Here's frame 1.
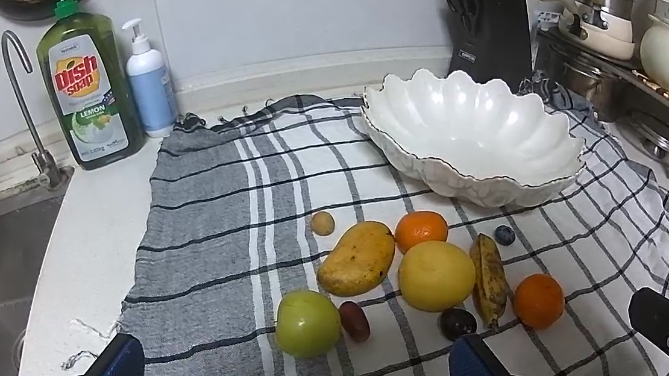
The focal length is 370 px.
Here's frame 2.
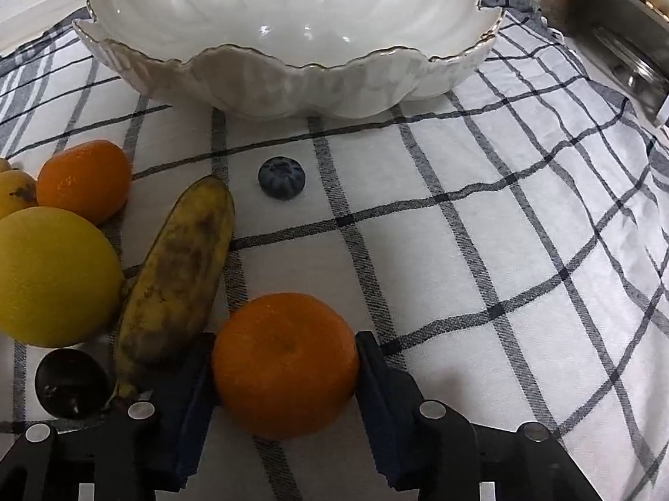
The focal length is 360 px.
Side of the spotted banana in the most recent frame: left.
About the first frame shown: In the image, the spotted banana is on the right.
